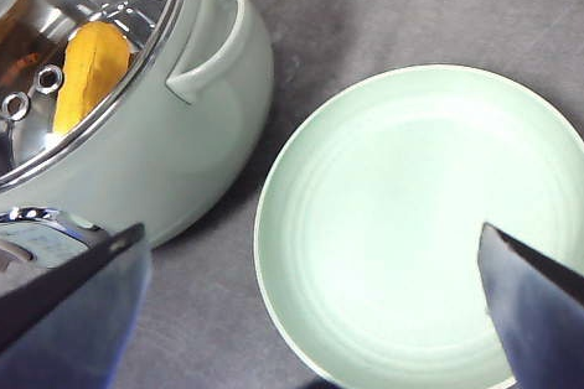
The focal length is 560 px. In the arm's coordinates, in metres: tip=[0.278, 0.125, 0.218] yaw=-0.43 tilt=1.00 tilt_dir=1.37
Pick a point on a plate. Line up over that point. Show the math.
Plate: pixel (428, 232)
Going straight down, the gripper lands at: (437, 382)
Offset right in the picture ≈ 0.004 m
Offset up in the picture ≈ 0.084 m
Picture right, in the arm's axes = (cos(yaw), sin(yaw)) = (cos(-0.43), sin(-0.43)) = (0.909, -0.417)
Picture up, in the arm's axes = (-sin(yaw), cos(yaw)) = (0.417, 0.909)
Move = offset right * picture right + offset up * picture up = 0.004 * (0.909, -0.417) + 0.084 * (0.417, 0.909) = (0.039, 0.075) m
New position = tip + move = (0.278, 0.125) + (0.039, 0.075) = (0.317, 0.200) m
Distance to move = sqrt(0.039^2 + 0.075^2) = 0.085 m
Lined up before moving (within 0.02 m)? 0.085 >= 0.02, so no
